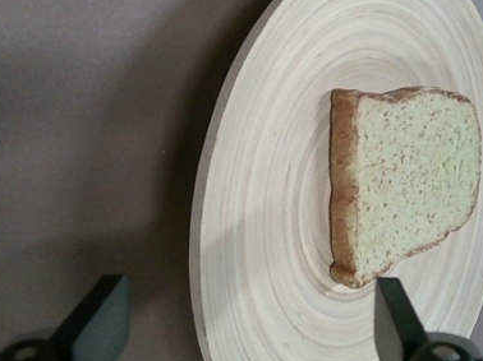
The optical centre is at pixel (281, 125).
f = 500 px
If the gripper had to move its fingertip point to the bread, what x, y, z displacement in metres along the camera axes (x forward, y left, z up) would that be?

(0.153, -0.091, 0.049)

